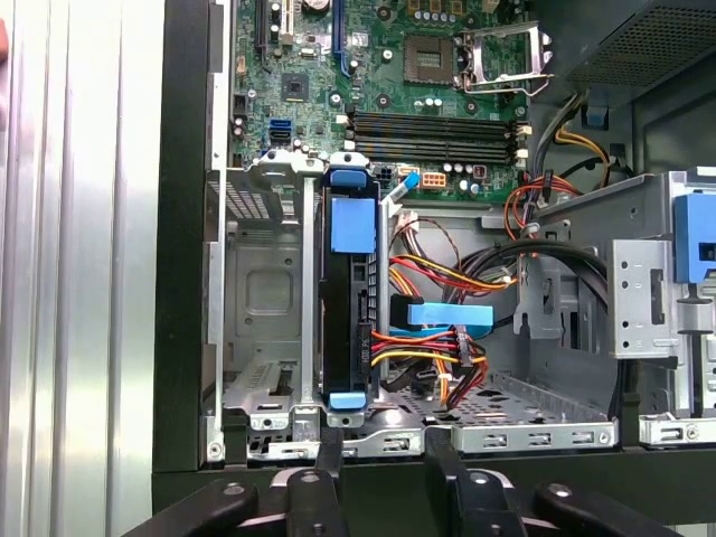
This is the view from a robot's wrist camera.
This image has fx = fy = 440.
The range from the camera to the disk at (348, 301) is 213 millimetres.
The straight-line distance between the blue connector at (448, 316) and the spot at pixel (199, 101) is 139 millimetres.
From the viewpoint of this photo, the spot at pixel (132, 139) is 351 millimetres away.
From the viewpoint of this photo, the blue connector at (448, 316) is 178 millimetres away.
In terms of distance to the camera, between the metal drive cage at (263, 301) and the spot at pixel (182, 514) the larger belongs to the metal drive cage at (263, 301).
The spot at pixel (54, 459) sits 334 millimetres from the camera.
